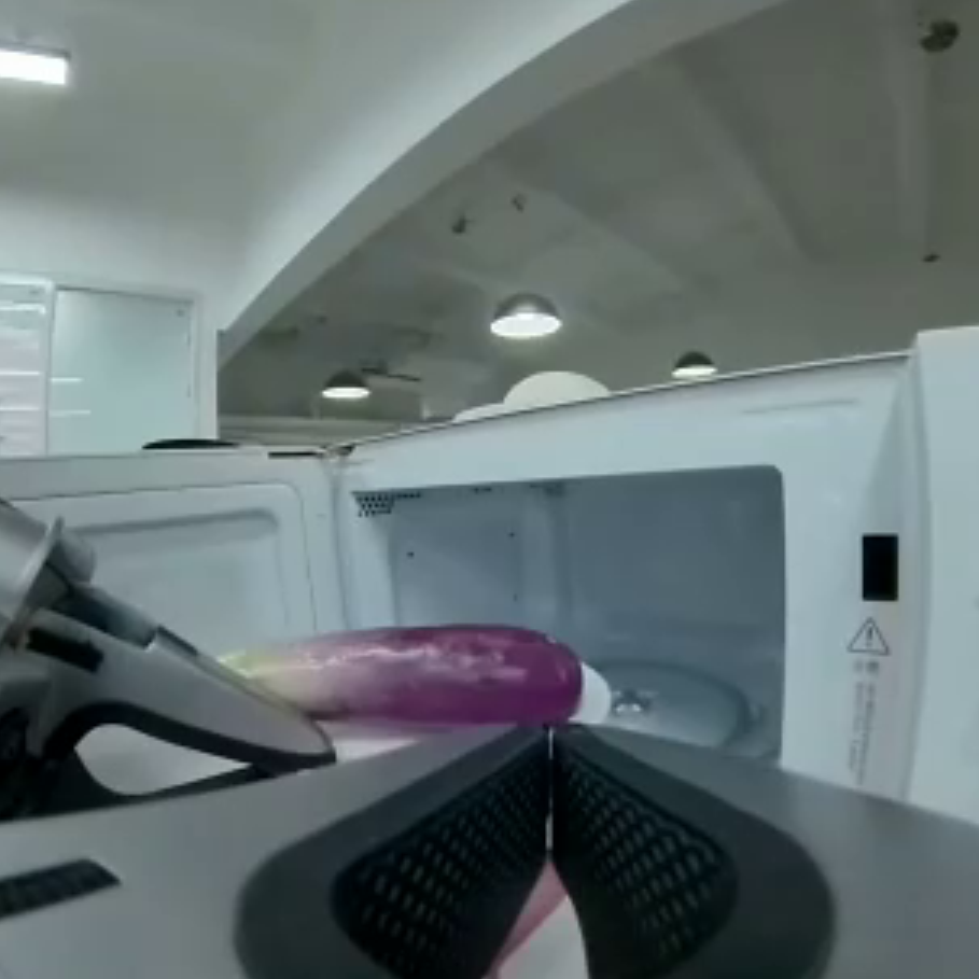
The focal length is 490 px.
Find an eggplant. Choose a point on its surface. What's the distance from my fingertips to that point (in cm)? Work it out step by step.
Where the fingertips would meet: at (531, 723), depth ≈ 10.7 cm
Eggplant: at (395, 676), depth ≈ 16.2 cm
Ahead = object depth - fingertip depth = 16.2 - 10.7 = 5.5 cm
Right of the fingertips ≈ -5.2 cm
Down from the fingertips ≈ 1.2 cm
Total distance = sqrt(ahead^2 + right^2 + down^2) = sqrt(5.5^2 + (-5.2)^2 + 1.2^2) = 7.7 cm
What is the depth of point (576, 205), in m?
3.722
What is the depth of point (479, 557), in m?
0.457
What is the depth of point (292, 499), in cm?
29.8
